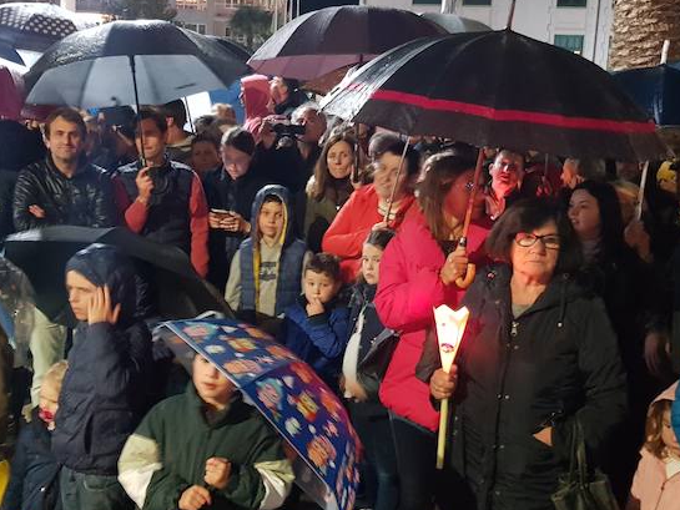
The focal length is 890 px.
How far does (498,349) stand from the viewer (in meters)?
3.37

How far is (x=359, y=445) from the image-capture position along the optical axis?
3.10 m

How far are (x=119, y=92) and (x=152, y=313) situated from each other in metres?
3.01

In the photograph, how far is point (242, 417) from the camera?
3.19m

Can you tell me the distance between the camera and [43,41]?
24.7ft

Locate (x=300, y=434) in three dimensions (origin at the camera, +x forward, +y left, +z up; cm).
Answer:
(272, 12, -55)

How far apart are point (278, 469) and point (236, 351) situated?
558 millimetres

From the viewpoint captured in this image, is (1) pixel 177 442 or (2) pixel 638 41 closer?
(1) pixel 177 442

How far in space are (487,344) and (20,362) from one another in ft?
6.59

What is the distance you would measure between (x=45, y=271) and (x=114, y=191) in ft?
5.58

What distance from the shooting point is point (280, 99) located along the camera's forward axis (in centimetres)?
1018

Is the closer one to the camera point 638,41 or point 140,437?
point 140,437

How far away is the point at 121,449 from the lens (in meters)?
3.27

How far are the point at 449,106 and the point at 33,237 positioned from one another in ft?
5.66

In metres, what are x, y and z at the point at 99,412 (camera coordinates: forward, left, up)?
(3.24, 0.89, -0.58)

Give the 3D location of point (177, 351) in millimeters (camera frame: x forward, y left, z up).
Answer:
(3213, 590, -350)

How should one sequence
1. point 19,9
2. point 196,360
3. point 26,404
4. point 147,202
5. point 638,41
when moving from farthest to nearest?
1. point 638,41
2. point 19,9
3. point 147,202
4. point 26,404
5. point 196,360

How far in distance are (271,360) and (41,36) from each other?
5.61 metres

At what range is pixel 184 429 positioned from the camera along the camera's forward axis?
3.17 meters

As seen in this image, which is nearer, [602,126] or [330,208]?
[602,126]

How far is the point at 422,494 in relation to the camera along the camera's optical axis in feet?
12.4

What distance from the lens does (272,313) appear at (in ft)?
17.5

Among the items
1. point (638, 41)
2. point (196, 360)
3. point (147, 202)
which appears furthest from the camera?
point (638, 41)
